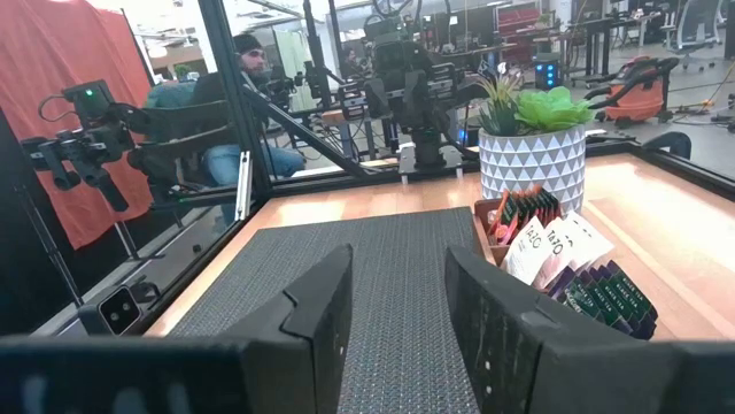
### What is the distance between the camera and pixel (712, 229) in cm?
Roughly 41.7 cm.

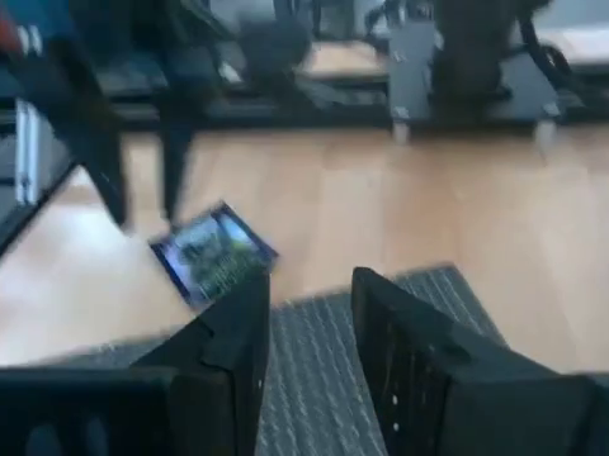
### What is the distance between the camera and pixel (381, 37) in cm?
Roughly 44.9 cm.

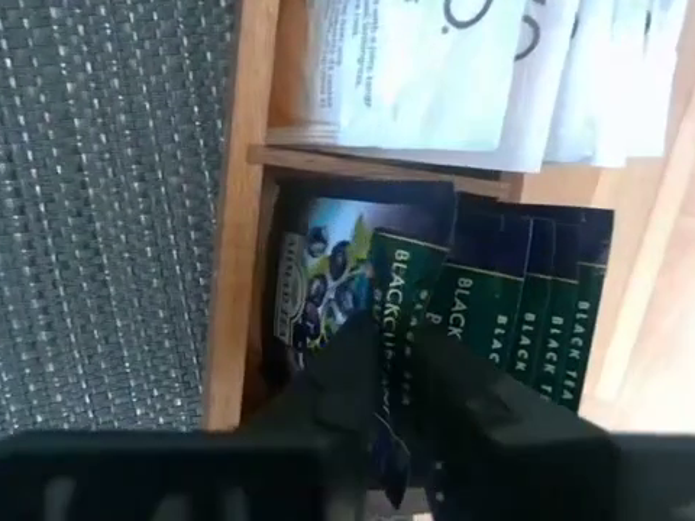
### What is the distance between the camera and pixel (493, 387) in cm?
Roughly 7.2 cm.

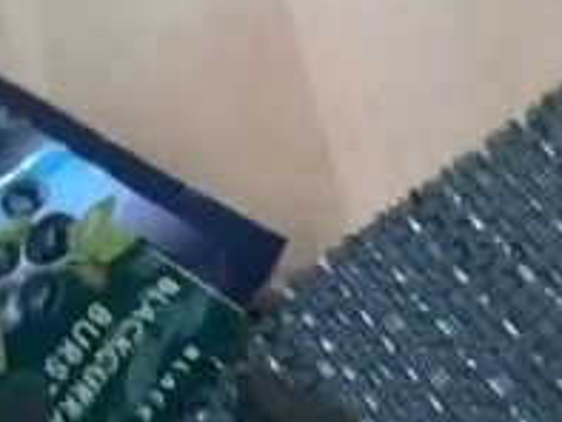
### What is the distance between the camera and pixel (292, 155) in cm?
Roughly 16.1 cm.

